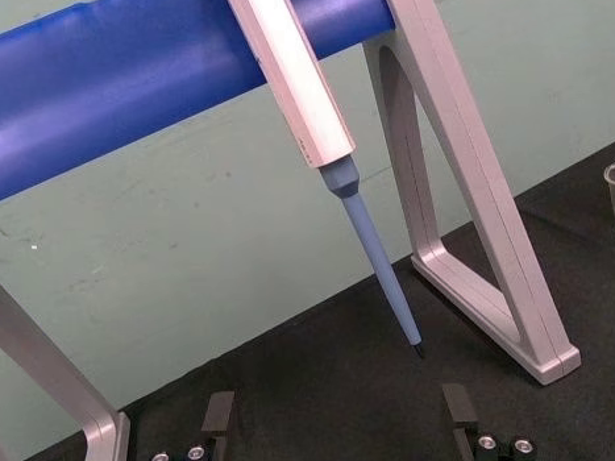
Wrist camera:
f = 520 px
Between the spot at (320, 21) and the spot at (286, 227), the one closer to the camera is the spot at (320, 21).
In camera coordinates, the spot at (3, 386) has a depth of 66.8 centimeters.
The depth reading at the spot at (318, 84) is 21.8 centimeters.
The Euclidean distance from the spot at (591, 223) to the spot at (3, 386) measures 68.7 centimeters.
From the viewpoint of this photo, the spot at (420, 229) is 37.6 centimeters away.
